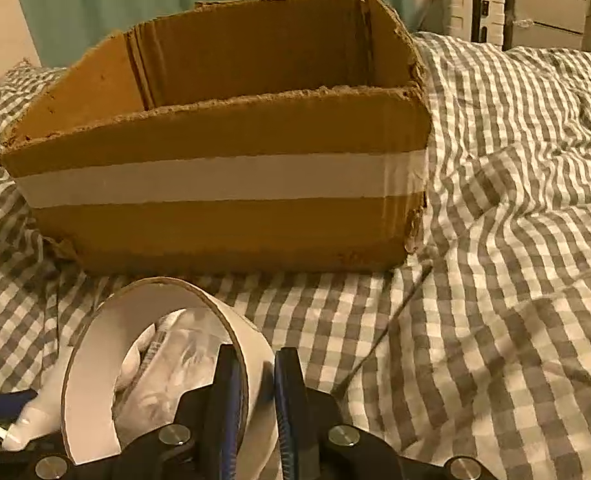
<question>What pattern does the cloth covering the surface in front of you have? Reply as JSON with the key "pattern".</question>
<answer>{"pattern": "checkered"}</answer>
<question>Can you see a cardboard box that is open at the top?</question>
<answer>Yes, there is one.</answer>
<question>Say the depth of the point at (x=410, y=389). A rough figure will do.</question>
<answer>19 centimeters</answer>
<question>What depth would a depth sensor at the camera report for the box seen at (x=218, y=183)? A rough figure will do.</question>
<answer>22 centimeters</answer>
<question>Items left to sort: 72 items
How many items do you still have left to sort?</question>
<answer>72 items</answer>
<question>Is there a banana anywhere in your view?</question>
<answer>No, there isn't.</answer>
